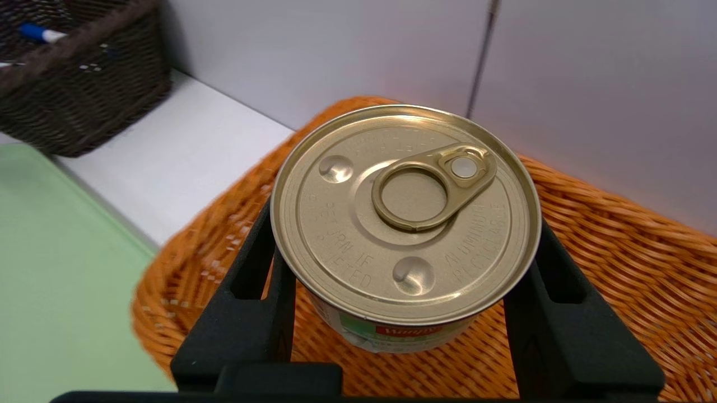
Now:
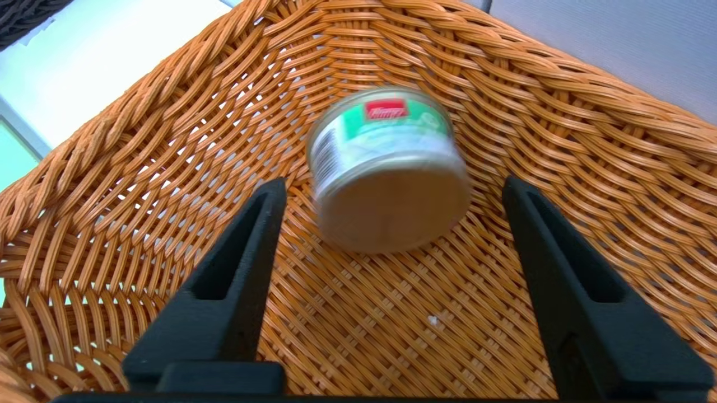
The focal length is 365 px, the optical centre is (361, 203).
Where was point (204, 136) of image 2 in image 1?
hidden
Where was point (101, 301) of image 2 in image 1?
hidden
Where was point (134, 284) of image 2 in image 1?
hidden
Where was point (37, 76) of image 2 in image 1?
[117, 172]
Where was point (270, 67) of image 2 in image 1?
hidden
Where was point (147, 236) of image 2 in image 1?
hidden
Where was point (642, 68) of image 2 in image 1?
[559, 162]
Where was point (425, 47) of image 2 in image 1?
hidden
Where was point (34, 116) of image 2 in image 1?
[116, 202]
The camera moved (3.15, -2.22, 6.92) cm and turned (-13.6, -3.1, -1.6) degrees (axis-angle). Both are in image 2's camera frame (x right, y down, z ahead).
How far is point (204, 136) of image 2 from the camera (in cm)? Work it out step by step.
Match in image 1: hidden, so can't triangulate
Depth by eye ≈ 15.9 cm
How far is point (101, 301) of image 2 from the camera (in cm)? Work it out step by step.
Match in image 1: hidden, so can't triangulate
Depth by eye ≈ 14.4 cm
